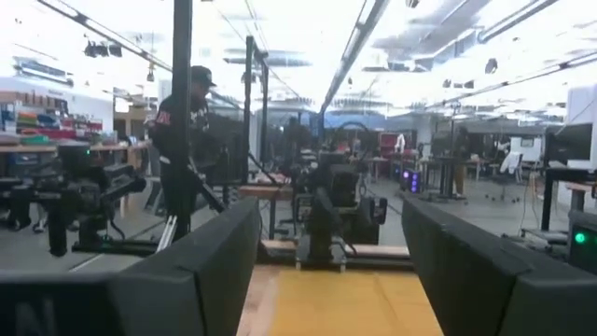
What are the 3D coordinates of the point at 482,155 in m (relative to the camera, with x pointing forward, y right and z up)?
(5.086, 3.132, 0.178)

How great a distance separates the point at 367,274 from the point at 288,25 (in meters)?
4.966

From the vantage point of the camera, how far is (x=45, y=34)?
4.175 meters

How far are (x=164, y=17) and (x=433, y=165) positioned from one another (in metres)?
4.983

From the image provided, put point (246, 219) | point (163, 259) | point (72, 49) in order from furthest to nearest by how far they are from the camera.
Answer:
point (72, 49), point (246, 219), point (163, 259)

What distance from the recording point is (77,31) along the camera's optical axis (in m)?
4.441

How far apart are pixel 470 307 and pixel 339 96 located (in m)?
5.411

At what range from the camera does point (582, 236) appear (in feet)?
9.285

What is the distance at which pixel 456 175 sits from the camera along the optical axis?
17.086 ft

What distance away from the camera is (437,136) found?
5222 millimetres

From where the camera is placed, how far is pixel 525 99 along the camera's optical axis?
5039 millimetres

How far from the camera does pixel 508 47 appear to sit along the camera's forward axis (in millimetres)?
4783

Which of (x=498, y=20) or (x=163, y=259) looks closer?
(x=163, y=259)

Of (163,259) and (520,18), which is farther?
(520,18)

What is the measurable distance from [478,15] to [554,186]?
260.2 centimetres

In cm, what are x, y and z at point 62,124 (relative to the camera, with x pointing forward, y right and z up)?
(387.7, -303.4, 53.3)

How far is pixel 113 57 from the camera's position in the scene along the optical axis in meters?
4.742

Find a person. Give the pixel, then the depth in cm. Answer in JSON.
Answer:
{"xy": [166, 140], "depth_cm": 74.0}
